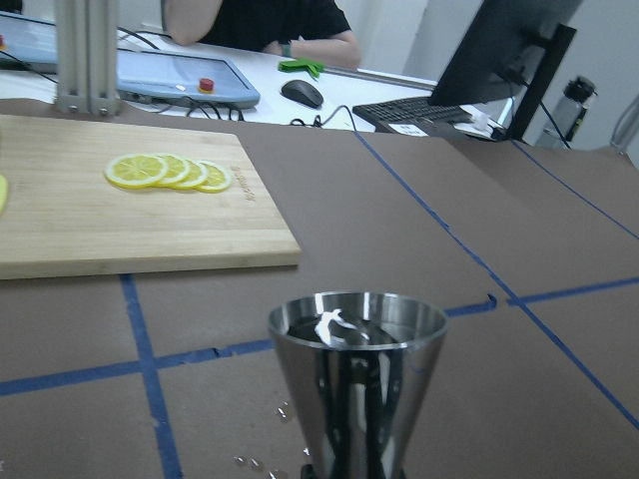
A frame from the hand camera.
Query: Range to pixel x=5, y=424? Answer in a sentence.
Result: In camera coordinates, pixel x=5, y=424 has a depth of 26.5 centimeters.
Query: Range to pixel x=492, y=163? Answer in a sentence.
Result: In camera coordinates, pixel x=492, y=163 has a depth of 86.5 centimeters.
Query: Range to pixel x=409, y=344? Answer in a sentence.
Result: In camera coordinates, pixel x=409, y=344 has a depth of 11.6 centimeters.
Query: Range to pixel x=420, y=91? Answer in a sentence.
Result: In camera coordinates, pixel x=420, y=91 has a depth of 149.2 centimeters.
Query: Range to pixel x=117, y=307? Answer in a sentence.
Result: In camera coordinates, pixel x=117, y=307 has a depth of 35.3 centimeters.
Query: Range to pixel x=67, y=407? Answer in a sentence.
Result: In camera coordinates, pixel x=67, y=407 has a depth of 28.3 centimeters.
